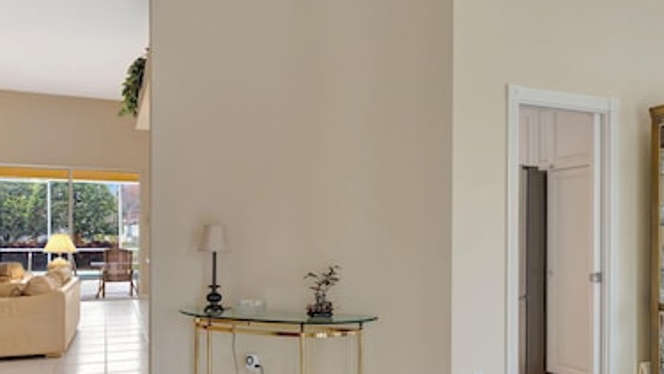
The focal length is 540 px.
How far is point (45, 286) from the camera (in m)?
5.637
